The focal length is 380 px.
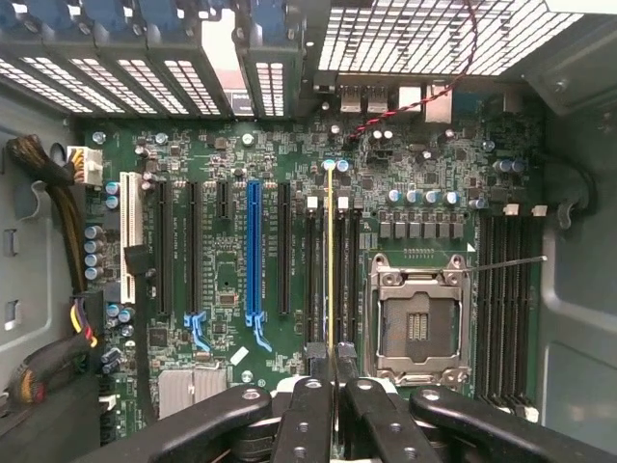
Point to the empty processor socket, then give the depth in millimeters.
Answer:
(419, 319), 269 millimeters

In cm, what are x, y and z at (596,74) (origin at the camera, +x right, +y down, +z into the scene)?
(14.0, -7.8, 18.2)

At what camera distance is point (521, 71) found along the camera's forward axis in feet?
0.724

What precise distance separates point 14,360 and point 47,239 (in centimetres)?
7.1

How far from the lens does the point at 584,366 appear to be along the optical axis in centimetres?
23.7

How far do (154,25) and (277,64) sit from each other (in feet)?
0.168

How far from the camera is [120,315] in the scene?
25.3cm

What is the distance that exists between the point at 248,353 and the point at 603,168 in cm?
25.4

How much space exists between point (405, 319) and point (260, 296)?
0.338 ft

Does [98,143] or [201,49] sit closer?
[201,49]

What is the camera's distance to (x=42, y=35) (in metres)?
0.148

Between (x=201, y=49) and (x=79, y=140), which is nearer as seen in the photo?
(x=201, y=49)

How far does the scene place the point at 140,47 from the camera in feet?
0.498

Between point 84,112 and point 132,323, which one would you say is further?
point 132,323

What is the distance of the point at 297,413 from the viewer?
0.092 m

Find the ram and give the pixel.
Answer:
[330, 251]

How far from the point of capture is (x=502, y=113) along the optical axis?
0.249m

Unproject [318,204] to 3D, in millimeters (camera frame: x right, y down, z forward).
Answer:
(8, -22, 257)

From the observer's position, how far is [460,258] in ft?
0.888
